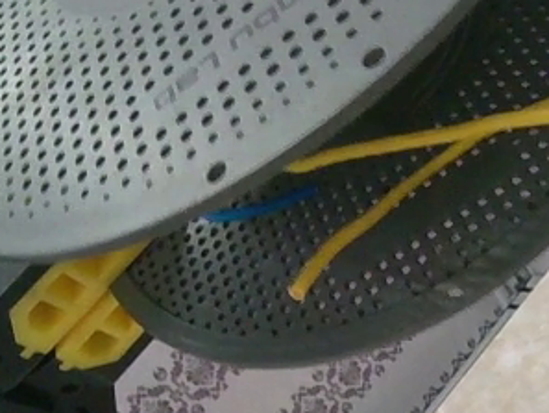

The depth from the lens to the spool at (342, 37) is 4.6 inches.
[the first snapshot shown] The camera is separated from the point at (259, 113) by 4.7 inches.
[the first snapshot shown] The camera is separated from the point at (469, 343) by 35.4 inches.
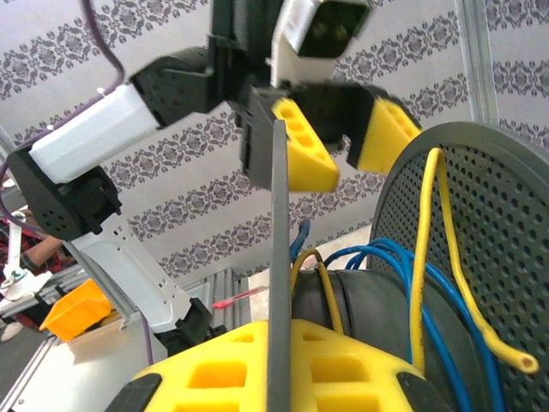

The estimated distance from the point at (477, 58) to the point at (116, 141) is 30.6 inches.
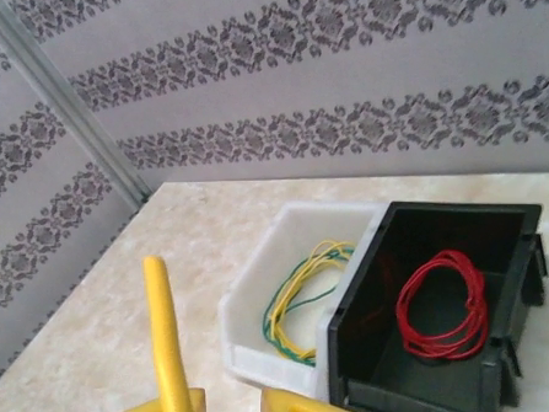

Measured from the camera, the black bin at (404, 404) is 13.5 inches away.
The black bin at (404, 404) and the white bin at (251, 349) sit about 6.5 inches from each other.
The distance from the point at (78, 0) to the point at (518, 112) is 21.9 inches.
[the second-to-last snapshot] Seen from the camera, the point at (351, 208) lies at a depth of 34.7 inches.
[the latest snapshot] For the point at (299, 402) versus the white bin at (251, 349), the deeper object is the white bin at (251, 349).
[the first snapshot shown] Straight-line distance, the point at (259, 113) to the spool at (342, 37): 0.7 inches.
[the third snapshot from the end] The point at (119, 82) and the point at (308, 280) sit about 2.5 inches from each other.
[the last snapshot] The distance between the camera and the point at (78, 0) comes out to 25.4 inches.
